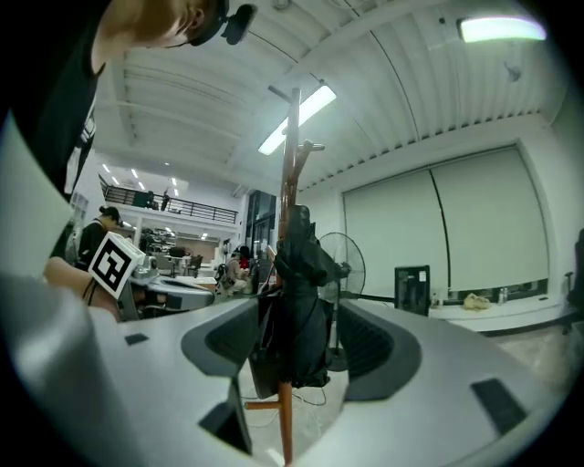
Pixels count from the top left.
### Depth of the umbrella located at (299, 302) from the viewer (m)?
Close to 0.17 meters.

### I want to know how far the stand located at (289, 154) is from the camera. [m]
Estimated at 0.29 meters.

### camera to point (254, 185) distance pls
[m]
I'd estimate 2.84 meters.

### Point (246, 153) — depth (m)?
Close to 2.12 meters.

### Kindly provide the distance between the umbrella located at (299, 302) and the stand located at (289, 154). [m]
0.29 meters

